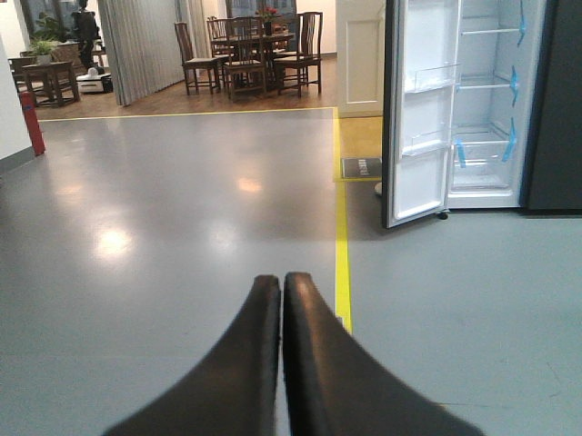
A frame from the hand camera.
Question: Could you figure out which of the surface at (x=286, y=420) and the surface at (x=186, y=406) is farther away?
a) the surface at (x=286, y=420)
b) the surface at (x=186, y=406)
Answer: a

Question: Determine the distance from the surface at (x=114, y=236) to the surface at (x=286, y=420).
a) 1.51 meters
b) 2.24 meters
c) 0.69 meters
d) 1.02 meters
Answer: a

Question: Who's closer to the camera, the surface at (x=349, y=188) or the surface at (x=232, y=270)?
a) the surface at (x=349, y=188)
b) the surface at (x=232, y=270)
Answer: b

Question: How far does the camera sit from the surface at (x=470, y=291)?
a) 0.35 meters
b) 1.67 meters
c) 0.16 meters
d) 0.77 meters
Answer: b

